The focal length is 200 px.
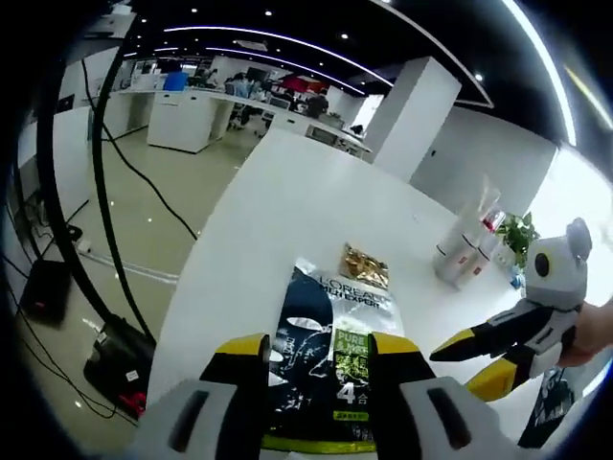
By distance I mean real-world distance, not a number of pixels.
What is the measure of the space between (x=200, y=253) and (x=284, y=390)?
122 millimetres

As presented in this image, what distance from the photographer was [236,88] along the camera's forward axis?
2.781 metres

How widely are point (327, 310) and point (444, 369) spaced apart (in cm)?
14.6

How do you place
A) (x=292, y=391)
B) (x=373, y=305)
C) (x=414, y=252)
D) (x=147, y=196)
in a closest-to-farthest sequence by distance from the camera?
(x=292, y=391) → (x=373, y=305) → (x=414, y=252) → (x=147, y=196)

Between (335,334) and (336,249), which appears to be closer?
(335,334)

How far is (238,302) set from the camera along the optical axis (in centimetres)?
13.2

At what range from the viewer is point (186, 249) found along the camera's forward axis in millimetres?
982

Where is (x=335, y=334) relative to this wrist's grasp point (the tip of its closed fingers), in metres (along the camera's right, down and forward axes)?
(0.018, 0.020, 0.018)

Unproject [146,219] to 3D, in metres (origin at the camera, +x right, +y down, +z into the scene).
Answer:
(-1.111, -0.150, 0.973)

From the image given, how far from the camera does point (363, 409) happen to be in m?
0.098

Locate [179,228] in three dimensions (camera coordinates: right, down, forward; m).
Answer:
(-0.858, -0.090, 1.066)

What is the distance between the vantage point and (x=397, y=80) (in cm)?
215.9

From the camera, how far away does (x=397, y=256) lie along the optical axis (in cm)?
28.7

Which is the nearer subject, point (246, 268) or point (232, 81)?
point (246, 268)

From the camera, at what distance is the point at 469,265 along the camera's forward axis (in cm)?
27.2

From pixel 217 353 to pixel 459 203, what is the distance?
320.9 cm

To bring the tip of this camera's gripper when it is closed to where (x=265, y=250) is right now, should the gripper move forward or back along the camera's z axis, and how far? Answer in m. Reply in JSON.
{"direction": "forward", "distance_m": 0.061}

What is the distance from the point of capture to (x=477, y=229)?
25.6 cm

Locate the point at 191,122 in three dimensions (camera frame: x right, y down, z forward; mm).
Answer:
(-1401, -1354, 1652)

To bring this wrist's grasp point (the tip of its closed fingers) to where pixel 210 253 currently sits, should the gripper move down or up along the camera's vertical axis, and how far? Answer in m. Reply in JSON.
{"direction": "up", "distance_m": 0.041}

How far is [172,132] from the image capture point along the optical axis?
1.663 meters

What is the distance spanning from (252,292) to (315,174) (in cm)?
33.9

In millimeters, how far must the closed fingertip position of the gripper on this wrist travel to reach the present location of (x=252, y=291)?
51

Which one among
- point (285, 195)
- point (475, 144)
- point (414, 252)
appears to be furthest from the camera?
point (475, 144)

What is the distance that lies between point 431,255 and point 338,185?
0.810 feet

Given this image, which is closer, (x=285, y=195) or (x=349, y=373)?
(x=349, y=373)

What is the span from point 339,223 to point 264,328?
0.645ft
